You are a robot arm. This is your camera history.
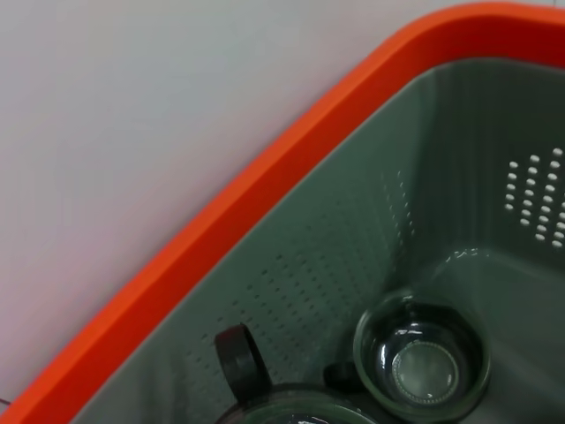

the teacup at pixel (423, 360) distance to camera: 337 mm
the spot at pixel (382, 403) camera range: 299 mm
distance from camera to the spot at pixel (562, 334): 325 mm
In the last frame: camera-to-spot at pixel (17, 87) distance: 167 mm
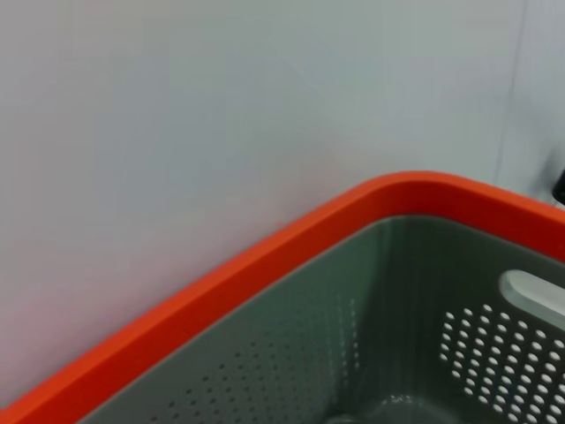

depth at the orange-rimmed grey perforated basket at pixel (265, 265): 261 mm
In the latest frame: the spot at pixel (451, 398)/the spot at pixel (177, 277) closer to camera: the spot at pixel (177, 277)
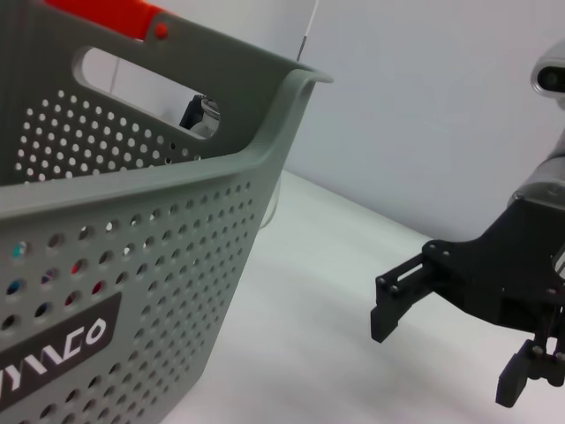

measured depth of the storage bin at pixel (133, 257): 170 mm
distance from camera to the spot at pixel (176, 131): 340 mm
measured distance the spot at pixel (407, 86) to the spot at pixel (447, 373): 488 mm
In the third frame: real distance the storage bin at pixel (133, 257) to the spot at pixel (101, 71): 374 mm
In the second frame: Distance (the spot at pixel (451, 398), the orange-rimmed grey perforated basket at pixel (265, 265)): 194 mm
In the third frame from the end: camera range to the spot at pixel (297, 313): 293 mm
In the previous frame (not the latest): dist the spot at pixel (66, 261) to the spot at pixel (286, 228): 102 mm
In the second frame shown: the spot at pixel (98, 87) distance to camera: 201 mm
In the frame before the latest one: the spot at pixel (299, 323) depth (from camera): 298 mm
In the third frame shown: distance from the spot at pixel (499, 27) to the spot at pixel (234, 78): 577 mm
